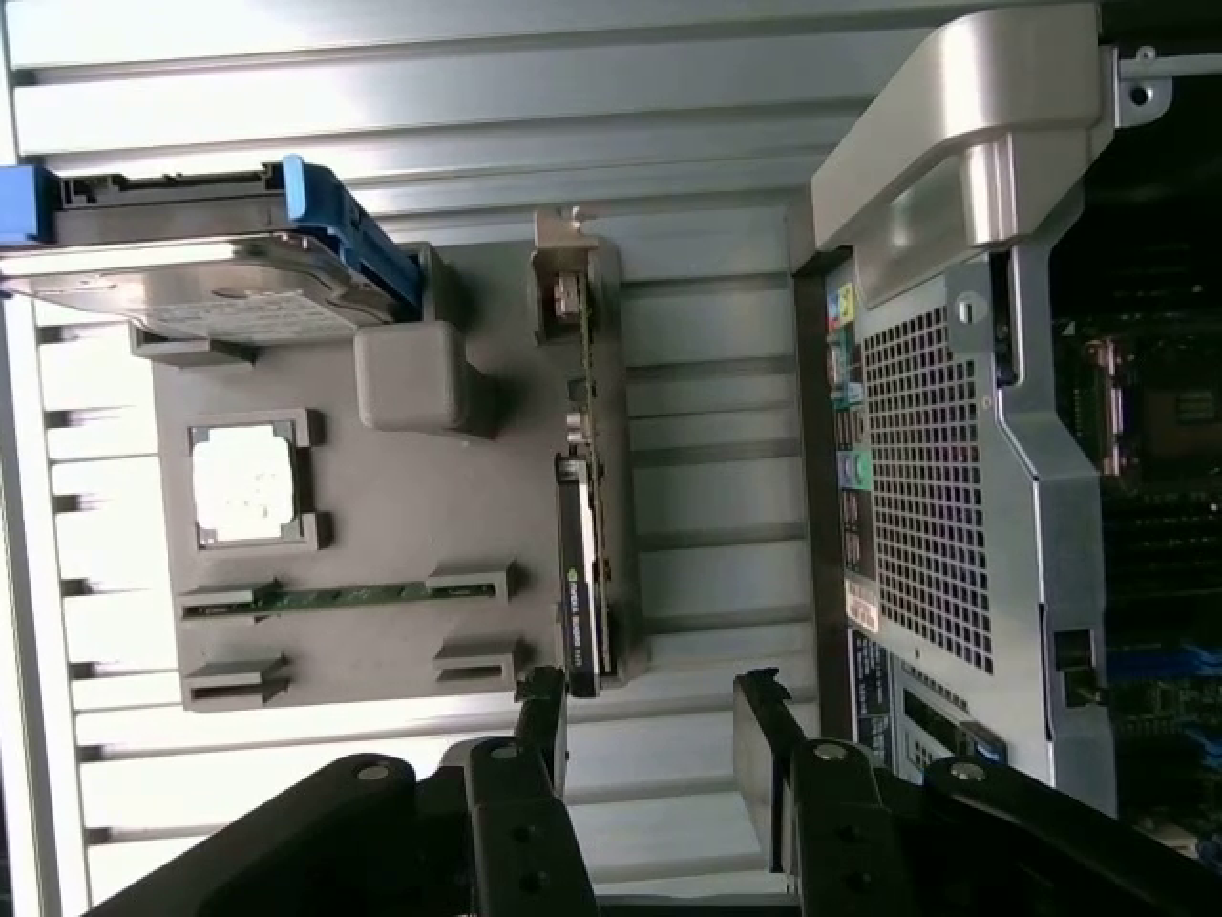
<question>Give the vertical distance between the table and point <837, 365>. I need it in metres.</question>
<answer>0.025</answer>
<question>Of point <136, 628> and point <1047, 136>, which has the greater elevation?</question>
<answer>point <1047, 136></answer>
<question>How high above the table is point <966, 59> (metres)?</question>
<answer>0.163</answer>
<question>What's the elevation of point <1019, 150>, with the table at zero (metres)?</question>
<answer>0.164</answer>
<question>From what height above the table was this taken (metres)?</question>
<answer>0.355</answer>
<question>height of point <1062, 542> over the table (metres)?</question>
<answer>0.166</answer>
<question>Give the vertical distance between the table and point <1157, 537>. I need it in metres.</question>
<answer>0.015</answer>
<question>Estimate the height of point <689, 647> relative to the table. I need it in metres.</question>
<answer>0.000</answer>
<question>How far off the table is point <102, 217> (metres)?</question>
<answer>0.156</answer>
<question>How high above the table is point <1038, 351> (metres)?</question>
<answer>0.150</answer>
